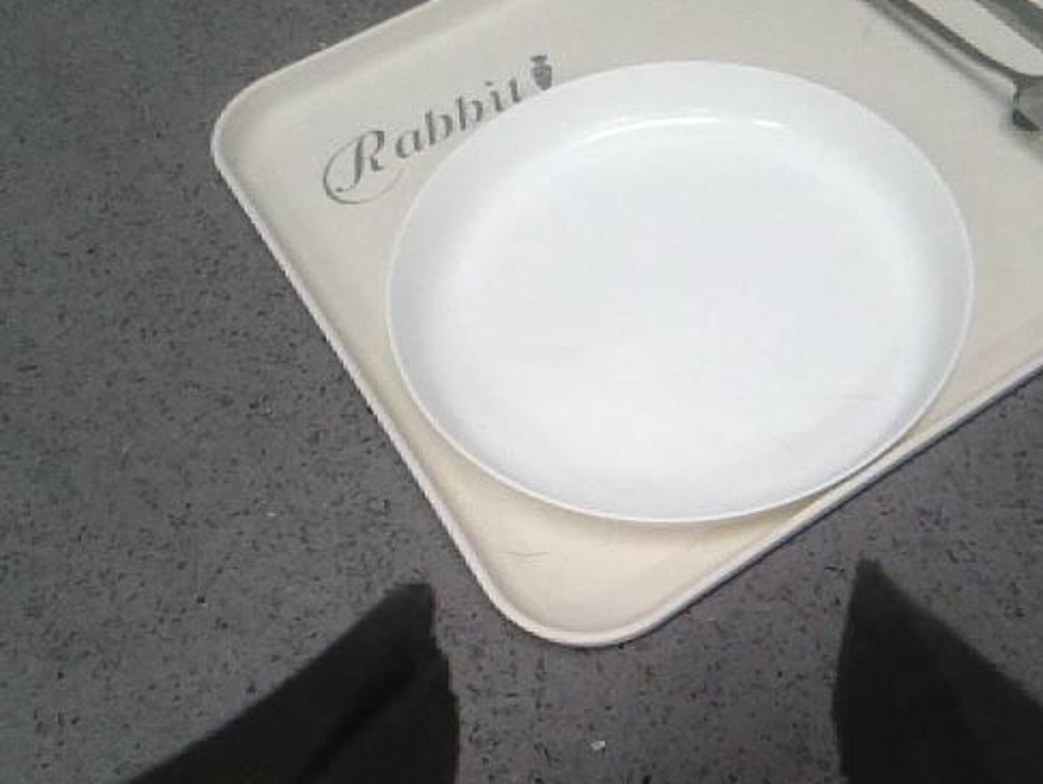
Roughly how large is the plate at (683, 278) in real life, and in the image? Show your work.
Real size ≈ 18.3 cm
Opposite edges: (389, 293), (971, 293)
Size in pixels = 971 - 389 = 582 px
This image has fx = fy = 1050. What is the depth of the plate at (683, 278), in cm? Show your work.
Distance = focal length × real size / size in pixels = 1050 × 18.3 / 582 = 33.0 cm
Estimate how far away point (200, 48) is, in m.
0.439
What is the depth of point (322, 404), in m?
0.340
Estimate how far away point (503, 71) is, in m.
0.416
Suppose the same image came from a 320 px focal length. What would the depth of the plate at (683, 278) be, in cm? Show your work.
Distance = focal length × real size / size in pixels = 320 × 18.3 / 582 = 10.1 cm
